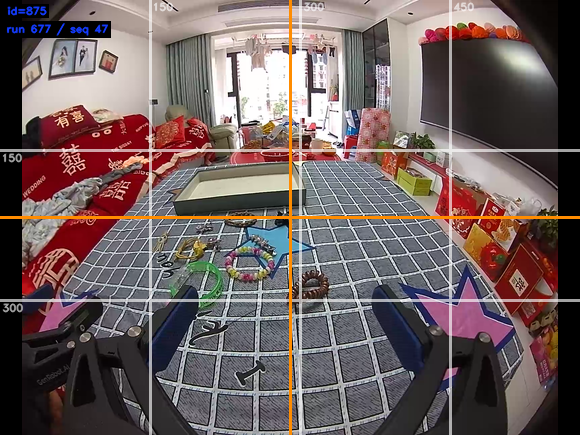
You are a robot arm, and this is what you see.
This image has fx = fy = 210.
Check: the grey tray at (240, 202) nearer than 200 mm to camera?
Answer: no
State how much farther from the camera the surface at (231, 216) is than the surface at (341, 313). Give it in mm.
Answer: 179 mm
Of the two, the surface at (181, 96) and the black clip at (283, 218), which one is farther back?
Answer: the surface at (181, 96)
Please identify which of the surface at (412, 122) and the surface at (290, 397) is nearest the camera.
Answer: the surface at (290, 397)
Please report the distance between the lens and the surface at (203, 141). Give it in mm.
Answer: 2084 mm
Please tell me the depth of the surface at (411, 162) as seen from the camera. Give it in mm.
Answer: 1916 mm
